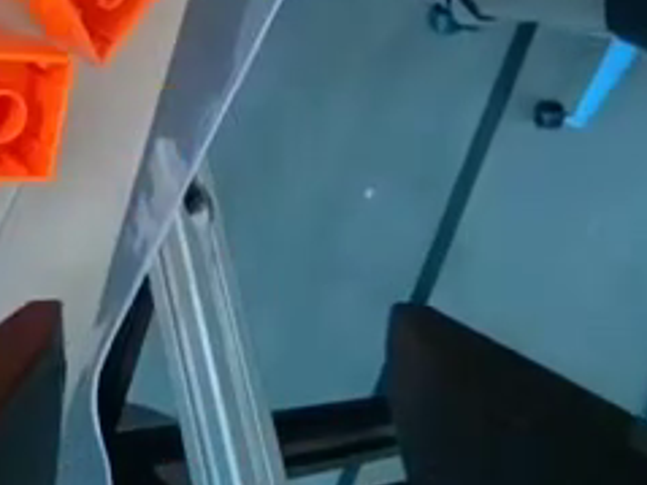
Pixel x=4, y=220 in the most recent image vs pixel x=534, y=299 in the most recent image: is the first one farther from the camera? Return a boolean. False
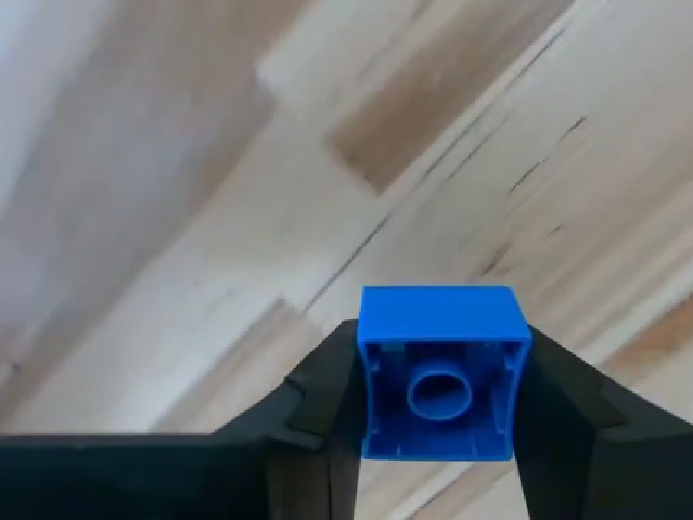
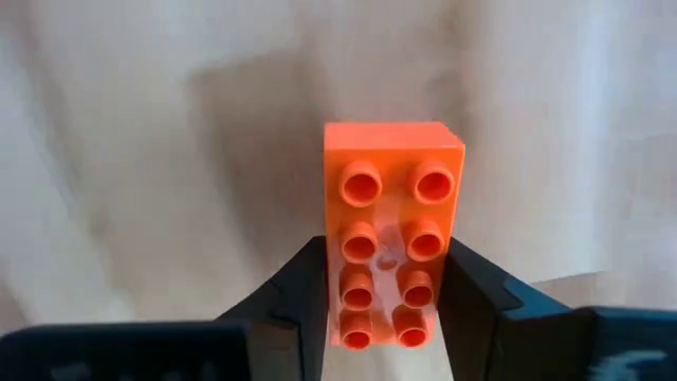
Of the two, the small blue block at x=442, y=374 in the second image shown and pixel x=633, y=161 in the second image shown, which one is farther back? Pixel x=633, y=161 in the second image shown
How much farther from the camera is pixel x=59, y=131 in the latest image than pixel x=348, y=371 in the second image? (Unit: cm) 3cm
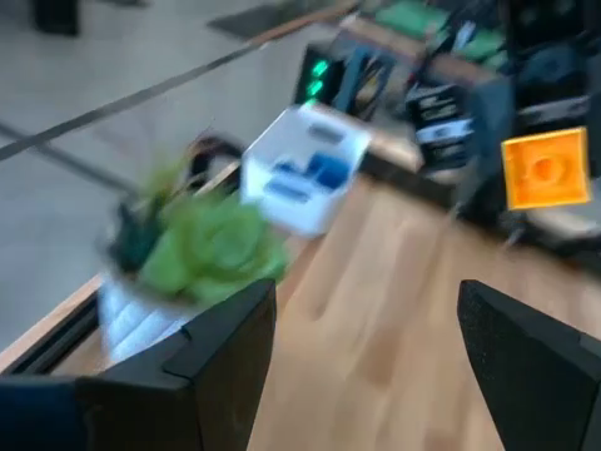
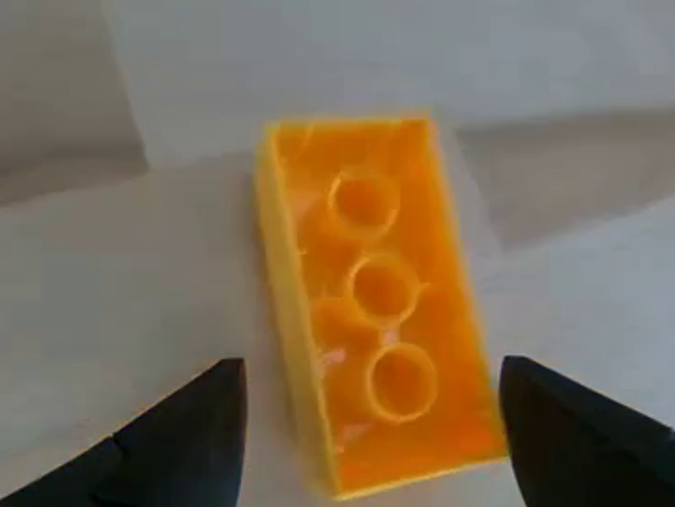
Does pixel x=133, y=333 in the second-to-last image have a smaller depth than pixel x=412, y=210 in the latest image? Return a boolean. False
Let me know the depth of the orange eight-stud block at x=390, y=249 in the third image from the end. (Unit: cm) 9cm
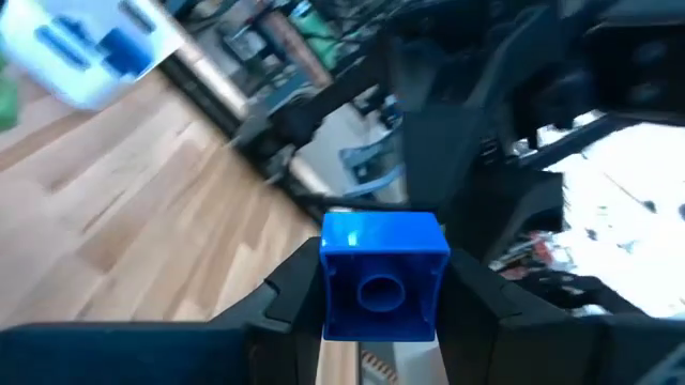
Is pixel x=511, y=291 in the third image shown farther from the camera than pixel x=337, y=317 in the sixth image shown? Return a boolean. False
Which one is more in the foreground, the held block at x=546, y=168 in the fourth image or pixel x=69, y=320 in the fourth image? The held block at x=546, y=168 in the fourth image
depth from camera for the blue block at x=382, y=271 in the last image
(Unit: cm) 9cm
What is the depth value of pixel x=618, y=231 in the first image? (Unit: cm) 228cm
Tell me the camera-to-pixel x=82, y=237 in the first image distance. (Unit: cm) 26cm
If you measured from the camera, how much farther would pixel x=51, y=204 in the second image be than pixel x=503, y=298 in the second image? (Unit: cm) 3cm
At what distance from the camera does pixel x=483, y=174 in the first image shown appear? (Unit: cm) 176cm
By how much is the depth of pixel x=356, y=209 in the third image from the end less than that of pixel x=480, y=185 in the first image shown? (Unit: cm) 115cm
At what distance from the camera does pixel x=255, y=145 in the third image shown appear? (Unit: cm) 11cm
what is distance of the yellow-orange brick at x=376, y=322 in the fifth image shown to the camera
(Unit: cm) 11cm
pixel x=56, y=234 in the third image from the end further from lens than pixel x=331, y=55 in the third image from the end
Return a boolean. False
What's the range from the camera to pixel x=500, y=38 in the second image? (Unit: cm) 11cm
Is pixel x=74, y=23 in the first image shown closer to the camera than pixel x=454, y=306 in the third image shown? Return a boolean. False
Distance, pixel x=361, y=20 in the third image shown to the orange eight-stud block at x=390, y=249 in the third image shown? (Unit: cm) 7cm
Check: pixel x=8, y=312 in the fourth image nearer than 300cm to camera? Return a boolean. True
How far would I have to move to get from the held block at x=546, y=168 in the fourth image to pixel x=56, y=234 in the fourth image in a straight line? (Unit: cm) 176cm
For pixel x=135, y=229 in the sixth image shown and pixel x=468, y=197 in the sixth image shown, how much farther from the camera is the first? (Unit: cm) 26cm
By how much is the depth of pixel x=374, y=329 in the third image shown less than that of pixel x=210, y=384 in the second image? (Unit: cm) 5cm
